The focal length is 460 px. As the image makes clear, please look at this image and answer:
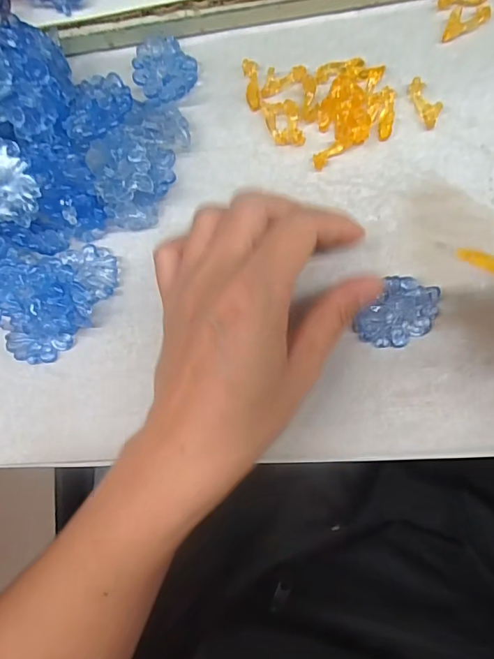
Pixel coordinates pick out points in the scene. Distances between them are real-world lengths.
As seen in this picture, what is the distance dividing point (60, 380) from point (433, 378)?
183 millimetres

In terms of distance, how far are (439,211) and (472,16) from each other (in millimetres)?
92

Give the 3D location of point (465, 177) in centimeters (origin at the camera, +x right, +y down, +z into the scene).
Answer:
(10.2, -7.1, 21.6)

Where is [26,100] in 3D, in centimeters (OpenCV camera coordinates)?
(-9.6, -10.0, 20.1)

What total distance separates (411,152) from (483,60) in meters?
0.054

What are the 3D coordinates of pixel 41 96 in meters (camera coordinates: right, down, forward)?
(-0.092, -0.104, 0.206)

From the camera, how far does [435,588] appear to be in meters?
0.267

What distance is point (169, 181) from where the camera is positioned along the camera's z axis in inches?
8.99

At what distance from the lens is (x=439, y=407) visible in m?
0.210

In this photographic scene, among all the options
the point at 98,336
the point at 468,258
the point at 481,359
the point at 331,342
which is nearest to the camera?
the point at 468,258

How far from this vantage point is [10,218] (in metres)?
0.210

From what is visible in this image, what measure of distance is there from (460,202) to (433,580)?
214 millimetres

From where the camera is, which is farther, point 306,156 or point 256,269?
point 306,156

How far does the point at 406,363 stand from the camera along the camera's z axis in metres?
0.214

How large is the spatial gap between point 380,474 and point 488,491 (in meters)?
0.067

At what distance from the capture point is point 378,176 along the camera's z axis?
221 mm

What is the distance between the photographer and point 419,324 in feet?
0.699

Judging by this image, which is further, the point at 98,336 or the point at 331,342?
the point at 98,336

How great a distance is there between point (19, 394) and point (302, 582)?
196mm

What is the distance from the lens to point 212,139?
0.765 feet

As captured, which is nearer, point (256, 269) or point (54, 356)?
point (256, 269)

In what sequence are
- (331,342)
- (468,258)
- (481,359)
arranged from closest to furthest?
(468,258) → (331,342) → (481,359)

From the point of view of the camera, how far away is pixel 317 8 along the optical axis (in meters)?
0.221
